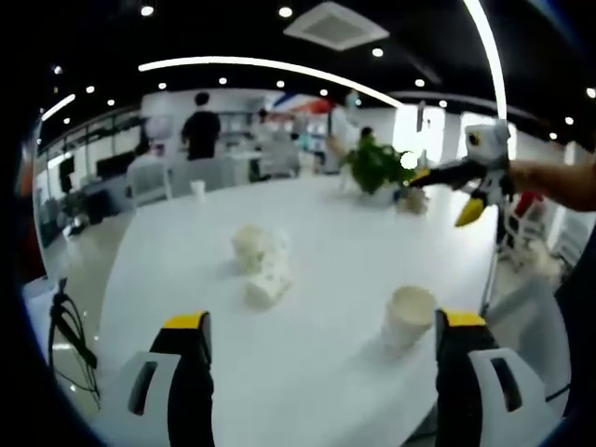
- Report the depth value at the potted plant at [374, 166]. No need to be exact.
- ~29 in
- Can you tell how far the white table at [169, 279] is from the camera? No need to be exact.
- ~13 in
- Let me check the distance from the potted plant at [374, 166] to point [263, 263]. No need to be exact.
- ~24 in
- Calculate the distance from the white table at [169, 279] to point [298, 318]. No need to be exact.
- ~12 in
- At what distance from the camera does point [318, 232] appear? No need to be exact.
- ~24 in
- Tell me if point [301, 163] is nearer to the camera than 300 in. True or false?
- true
- Which is more close to camera, point [410, 254] or point [263, 263]?
- point [263, 263]
- From the camera's point of view, how much farther is point [398, 112] than point [199, 300]? No need to be exact.
- ~173 in
